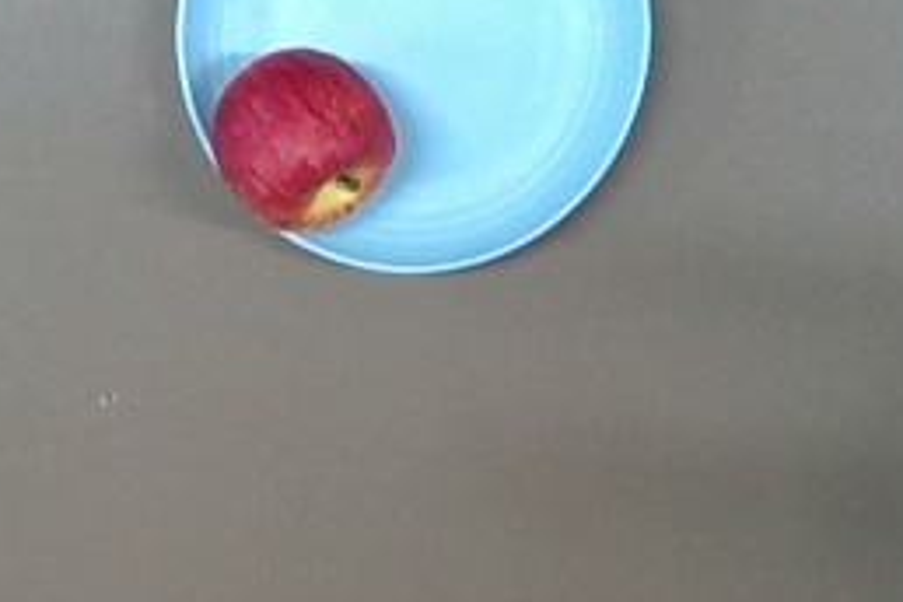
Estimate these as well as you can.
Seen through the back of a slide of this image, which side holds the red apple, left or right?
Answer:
Right
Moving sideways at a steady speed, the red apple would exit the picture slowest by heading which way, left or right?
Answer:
Right
